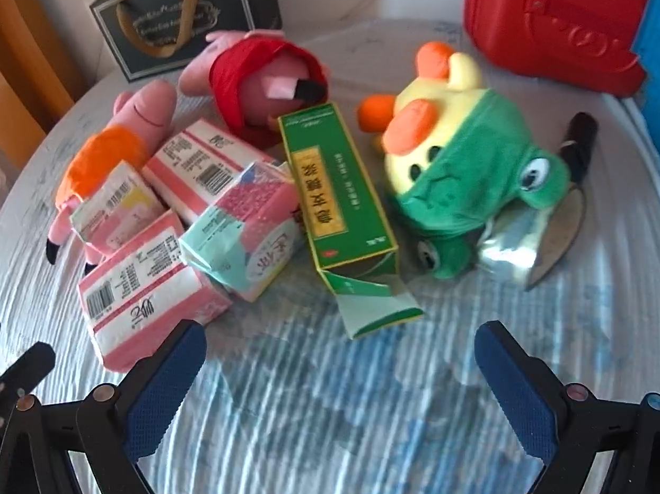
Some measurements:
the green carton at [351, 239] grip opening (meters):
0.051
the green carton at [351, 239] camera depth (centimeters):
20.4
